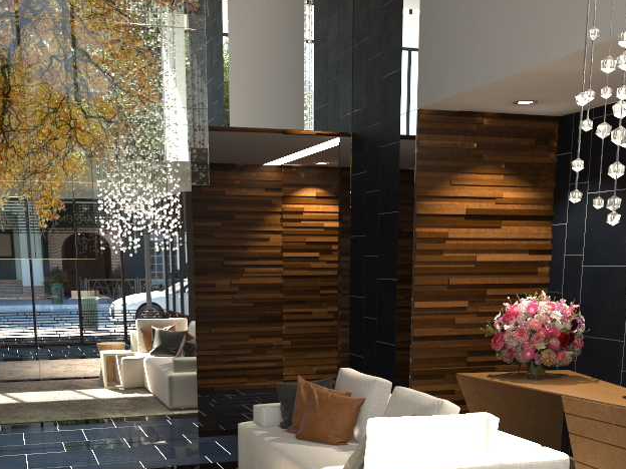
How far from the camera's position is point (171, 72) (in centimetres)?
709

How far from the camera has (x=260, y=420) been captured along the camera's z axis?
20.8 ft

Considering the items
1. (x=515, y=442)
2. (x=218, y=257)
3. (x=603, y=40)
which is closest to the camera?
(x=515, y=442)

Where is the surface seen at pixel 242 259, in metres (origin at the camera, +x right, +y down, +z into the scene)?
(-0.89, 0.32, 11.20)

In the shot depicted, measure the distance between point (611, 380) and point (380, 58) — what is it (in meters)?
3.34

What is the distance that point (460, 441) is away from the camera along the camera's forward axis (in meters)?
4.31

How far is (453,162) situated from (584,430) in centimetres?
257

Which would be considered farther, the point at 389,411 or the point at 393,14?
the point at 393,14

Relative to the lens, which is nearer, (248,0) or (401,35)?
(401,35)

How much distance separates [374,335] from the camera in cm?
794

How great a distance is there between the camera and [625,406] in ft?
17.7

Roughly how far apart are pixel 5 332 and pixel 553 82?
4.77 m

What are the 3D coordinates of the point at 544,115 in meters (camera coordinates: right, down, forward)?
(1.90, -0.93, 7.64)

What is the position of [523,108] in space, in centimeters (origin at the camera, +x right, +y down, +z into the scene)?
(165, -94, 731)

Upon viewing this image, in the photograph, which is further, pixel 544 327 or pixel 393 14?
pixel 393 14

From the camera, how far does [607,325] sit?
6885mm

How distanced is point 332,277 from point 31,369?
16.3 ft

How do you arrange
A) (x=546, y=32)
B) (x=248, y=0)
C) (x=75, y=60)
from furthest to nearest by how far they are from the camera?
(x=248, y=0) → (x=75, y=60) → (x=546, y=32)

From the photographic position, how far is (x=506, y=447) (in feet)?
14.6

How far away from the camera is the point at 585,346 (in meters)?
7.12

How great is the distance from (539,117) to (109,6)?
11.4 feet

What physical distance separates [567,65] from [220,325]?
6346 millimetres

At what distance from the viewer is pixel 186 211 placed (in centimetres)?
802
